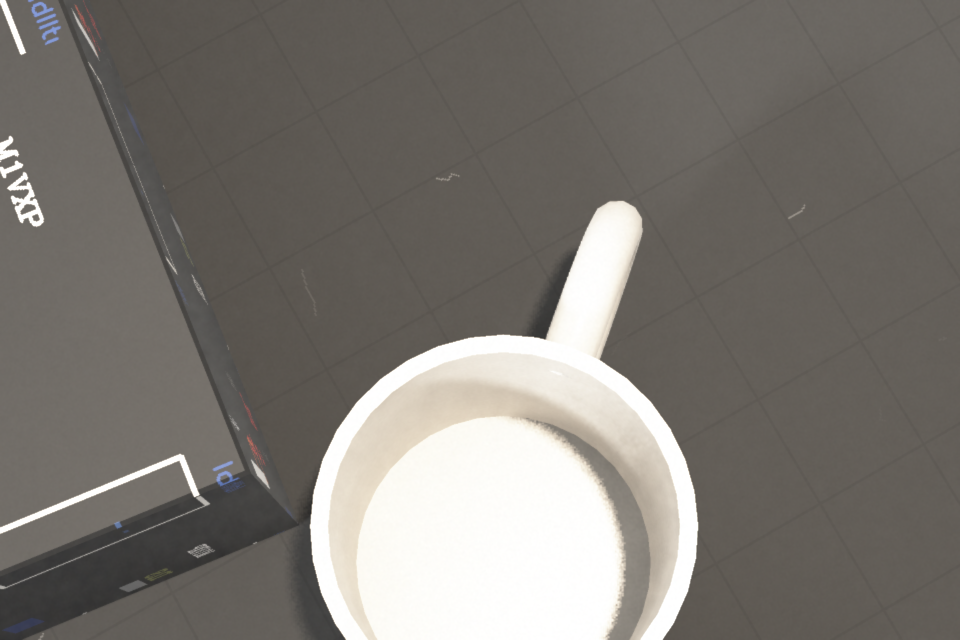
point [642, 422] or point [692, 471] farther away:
point [692, 471]
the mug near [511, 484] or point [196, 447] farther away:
the mug near [511, 484]
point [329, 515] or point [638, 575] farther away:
point [638, 575]
